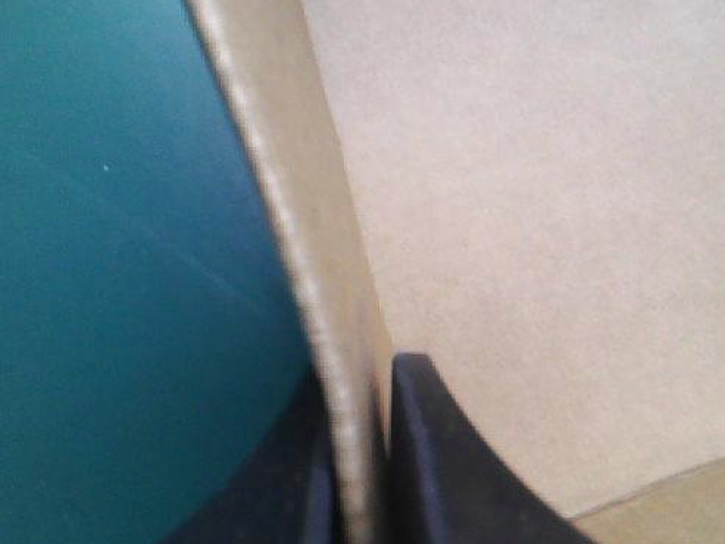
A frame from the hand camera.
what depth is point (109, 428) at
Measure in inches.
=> Around 7.5 in
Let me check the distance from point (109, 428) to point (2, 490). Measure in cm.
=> Around 3.1 cm
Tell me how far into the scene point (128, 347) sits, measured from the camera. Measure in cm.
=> Around 19.0 cm
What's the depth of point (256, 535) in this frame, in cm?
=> Around 7.1 cm
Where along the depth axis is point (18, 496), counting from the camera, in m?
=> Around 0.193 m
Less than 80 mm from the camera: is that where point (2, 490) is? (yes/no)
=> No
